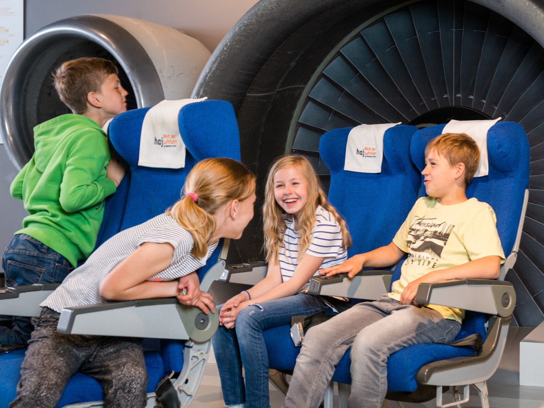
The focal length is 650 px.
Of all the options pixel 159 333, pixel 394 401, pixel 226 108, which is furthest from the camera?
pixel 394 401

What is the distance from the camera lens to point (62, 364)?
1502 mm

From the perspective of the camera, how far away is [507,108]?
9.82 feet

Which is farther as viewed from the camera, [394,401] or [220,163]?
[394,401]

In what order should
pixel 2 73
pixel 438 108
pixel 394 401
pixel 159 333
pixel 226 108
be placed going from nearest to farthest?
pixel 159 333 → pixel 226 108 → pixel 394 401 → pixel 438 108 → pixel 2 73

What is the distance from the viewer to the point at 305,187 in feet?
7.30

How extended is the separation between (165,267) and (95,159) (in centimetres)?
64

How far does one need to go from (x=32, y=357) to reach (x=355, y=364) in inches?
31.8

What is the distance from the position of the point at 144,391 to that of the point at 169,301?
216 millimetres

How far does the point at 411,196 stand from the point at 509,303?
68 centimetres

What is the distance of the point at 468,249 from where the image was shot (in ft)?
6.31

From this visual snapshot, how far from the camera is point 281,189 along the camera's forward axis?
2.24 meters

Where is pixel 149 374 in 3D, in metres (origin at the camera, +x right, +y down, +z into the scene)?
(-0.30, 0.42, 1.59)

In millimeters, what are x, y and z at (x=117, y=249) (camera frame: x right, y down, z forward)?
(-394, 117, 1665)

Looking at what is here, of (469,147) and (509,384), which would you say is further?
(509,384)

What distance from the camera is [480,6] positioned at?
3.01m

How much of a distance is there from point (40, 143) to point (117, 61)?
6.09ft

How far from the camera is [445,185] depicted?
2078mm

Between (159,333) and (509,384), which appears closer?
(159,333)

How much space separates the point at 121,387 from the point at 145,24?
8.08 ft

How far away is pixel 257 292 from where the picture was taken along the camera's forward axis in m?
2.21

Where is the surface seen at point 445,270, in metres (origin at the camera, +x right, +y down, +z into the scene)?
(0.51, 0.19, 1.88)

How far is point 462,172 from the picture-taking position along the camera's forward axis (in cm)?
207
